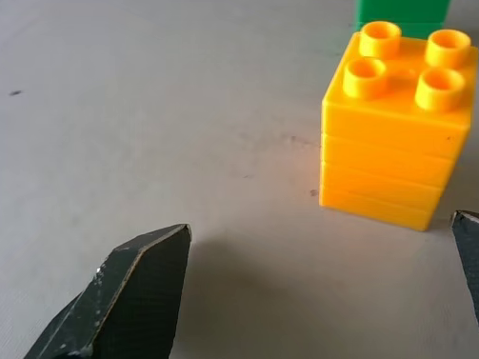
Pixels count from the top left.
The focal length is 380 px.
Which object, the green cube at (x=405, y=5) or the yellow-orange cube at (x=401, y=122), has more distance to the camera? That would be the green cube.
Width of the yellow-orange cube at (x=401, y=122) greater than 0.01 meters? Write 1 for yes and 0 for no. 1
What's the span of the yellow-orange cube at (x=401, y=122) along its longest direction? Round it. 0.05 meters or so.
